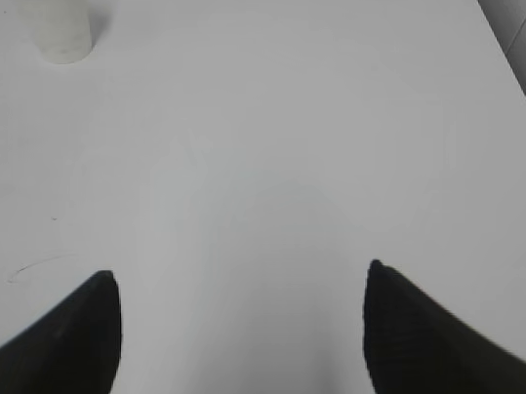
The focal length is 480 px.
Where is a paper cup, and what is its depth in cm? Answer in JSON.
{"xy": [52, 9], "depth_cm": 43.9}
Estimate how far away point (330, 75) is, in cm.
48.3
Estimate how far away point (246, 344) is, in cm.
32.6
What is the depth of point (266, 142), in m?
0.431
